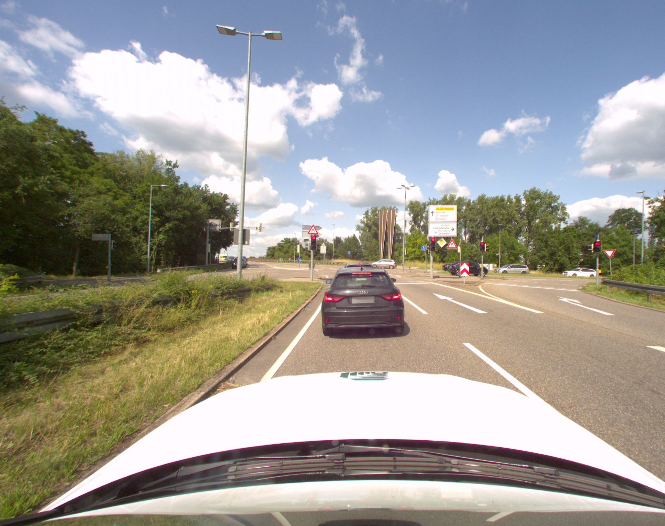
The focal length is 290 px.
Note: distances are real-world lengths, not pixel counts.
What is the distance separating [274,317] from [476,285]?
1287cm

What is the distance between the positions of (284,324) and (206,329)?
1735 millimetres

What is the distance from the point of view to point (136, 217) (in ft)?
120

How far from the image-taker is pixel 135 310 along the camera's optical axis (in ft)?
18.2

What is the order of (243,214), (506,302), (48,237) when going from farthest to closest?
(48,237) > (243,214) > (506,302)

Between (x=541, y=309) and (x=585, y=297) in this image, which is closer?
(x=541, y=309)

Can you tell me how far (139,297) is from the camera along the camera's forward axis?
5682 millimetres

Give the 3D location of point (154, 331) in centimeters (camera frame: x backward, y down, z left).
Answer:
(-494, 107, 278)

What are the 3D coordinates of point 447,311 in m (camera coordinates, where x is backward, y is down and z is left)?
(-8.40, 1.42, -3.42)

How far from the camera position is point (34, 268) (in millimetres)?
24208

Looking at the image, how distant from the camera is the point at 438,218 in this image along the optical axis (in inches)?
894

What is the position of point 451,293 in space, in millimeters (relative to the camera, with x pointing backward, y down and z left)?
(-12695, 1335, -5363)

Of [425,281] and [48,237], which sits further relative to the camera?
[48,237]

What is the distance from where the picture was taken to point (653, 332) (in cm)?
573

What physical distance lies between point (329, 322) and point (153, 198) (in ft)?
104

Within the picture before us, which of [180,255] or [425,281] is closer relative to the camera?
[425,281]

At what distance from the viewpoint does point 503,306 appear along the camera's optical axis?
30.0 ft

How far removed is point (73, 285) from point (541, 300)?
13.2 meters

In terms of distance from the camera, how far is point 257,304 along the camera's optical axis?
928 centimetres

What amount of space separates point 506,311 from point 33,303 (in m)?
9.98

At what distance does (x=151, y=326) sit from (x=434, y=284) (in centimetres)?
1501

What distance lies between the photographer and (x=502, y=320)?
22.8 ft

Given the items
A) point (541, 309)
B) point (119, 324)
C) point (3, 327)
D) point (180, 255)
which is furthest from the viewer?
point (180, 255)
